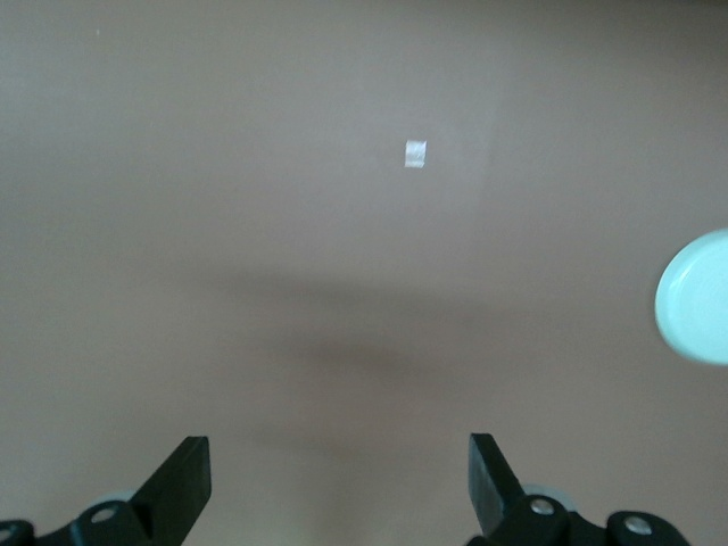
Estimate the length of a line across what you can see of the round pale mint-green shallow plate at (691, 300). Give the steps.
Real size ≈ 15.3 cm
Opposite edges: (691, 242), (691, 358)
Apparent size = 358 - 242 = 116 px
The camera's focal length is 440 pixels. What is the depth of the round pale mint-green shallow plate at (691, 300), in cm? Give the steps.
Distance from the camera = focal length × real size / apparent size = 440 × 15.3 / 116 = 58.0 cm
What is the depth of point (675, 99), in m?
0.53
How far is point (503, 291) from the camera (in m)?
0.58
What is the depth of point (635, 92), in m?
0.53
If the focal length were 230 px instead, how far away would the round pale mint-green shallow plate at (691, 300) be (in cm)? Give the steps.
Distance from the camera = focal length × real size / apparent size = 230 × 15.3 / 116 = 30.3 cm
